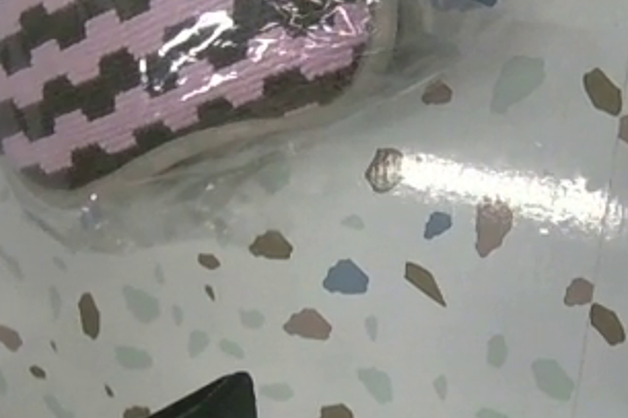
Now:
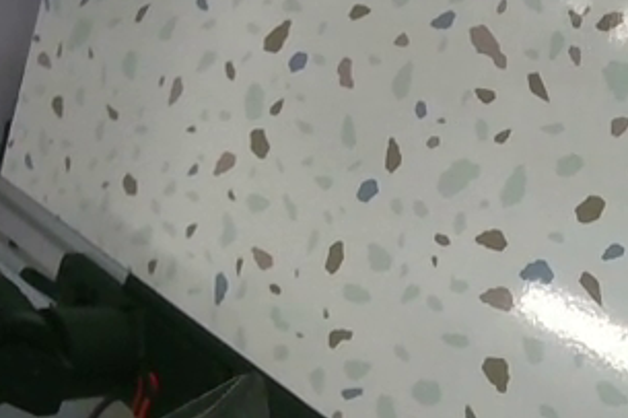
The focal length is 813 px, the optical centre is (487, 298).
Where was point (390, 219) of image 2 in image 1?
[134, 248]
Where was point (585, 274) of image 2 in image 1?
[410, 266]
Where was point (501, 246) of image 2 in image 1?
[286, 252]
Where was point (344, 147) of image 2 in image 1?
hidden
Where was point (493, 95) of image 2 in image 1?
hidden
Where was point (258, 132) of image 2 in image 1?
out of view
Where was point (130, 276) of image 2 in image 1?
out of view
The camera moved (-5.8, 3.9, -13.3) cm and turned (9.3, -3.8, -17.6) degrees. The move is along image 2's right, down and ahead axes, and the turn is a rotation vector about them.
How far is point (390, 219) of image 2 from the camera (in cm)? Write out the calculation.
Same point in image 1: (134, 248)
Lens distortion: small
Corrected for the turn = (134, 248) rotated by (-9.3, 3.8, 17.6) degrees = (208, 285)
Parallax in x = 208 - 390 = -182 px
Pixels from centre = 208 - 487 = -279 px
Depth = (focal length × move right - pixels from centre × move ahead) / parallax = (813 × (-5.8) - (-279) × (-13.3)) / (-182) = (-4715.4 - 3710.7) / (-182) = -8426.1 / (-182) = 46.3 cm
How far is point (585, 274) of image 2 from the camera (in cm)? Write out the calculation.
Same point in image 1: (410, 266)
Lens distortion: small
Corrected for the turn = (410, 266) rotated by (-9.3, 3.8, 17.6) degrees = (456, 383)
Parallax in x = 456 - 585 = -129 px
Pixels from centre = 456 - 487 = -31 px
Depth = (focal length × move right - pixels from centre × move ahead) / parallax = (813 × (-5.8) - (-31) × (-13.3)) / (-129) = (-4715.4 - 412.3) / (-129) = -5127.7 / (-129) = 39.7 cm
